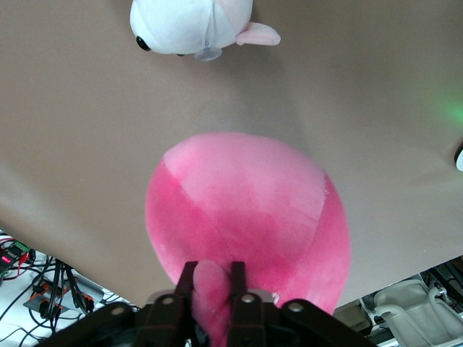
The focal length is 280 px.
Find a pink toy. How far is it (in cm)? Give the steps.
Location: (232, 196)
Endpoints: (157, 256), (340, 201)
Apparent size = sqrt((340 - 157)**2 + (256 - 201)**2) = 191 px
Physical size ~ 13.1 cm
Depth = focal length * physical size / apparent size = 280 * 13.1 / 191 = 19.2 cm
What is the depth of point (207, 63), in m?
0.409
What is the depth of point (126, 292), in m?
0.734
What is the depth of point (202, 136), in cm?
22.8
